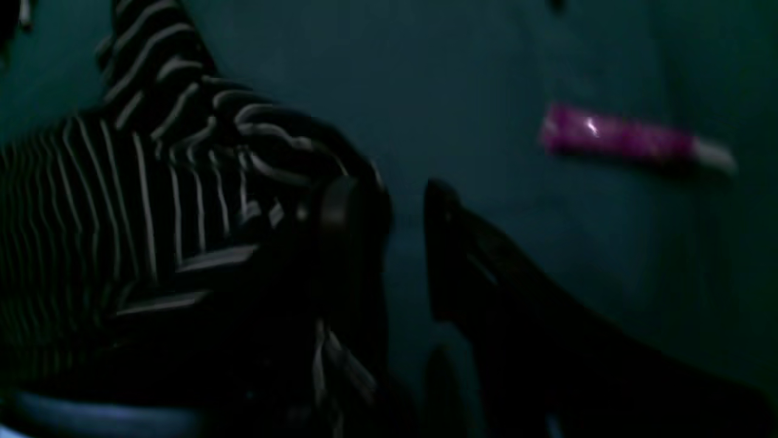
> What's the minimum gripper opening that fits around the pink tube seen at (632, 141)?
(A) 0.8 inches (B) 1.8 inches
(A) 0.8 inches
